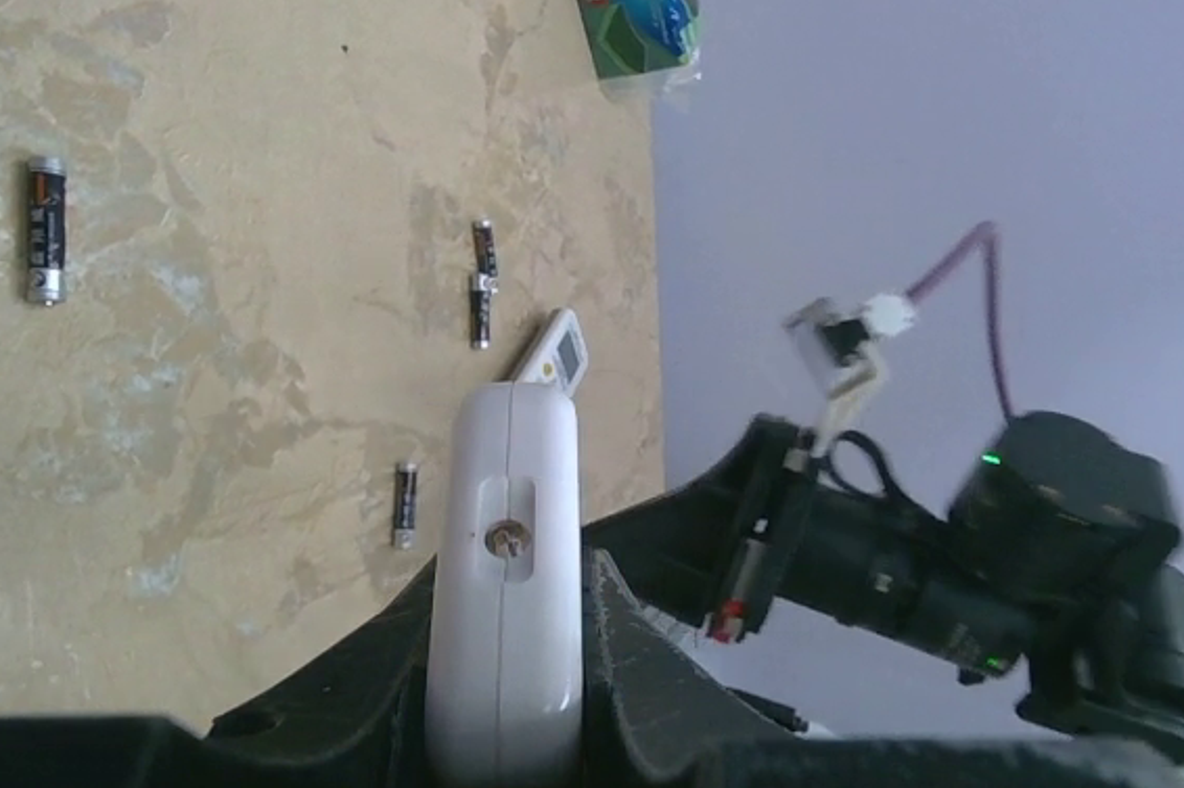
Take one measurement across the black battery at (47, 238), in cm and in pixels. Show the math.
Actual span ≈ 4.4 cm
Endpoints: (47, 157), (47, 306)
Span in the image = 306 − 157 = 149 px
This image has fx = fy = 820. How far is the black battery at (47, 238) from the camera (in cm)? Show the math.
Depth = focal length × actual span / span in the image = 820 × 4.4 / 149 = 24.2 cm
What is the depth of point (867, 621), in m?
0.354
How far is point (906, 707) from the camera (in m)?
0.773
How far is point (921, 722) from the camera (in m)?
0.769
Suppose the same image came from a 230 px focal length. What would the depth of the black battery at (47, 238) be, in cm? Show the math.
Depth = focal length × actual span / span in the image = 230 × 4.4 / 149 = 6.8 cm
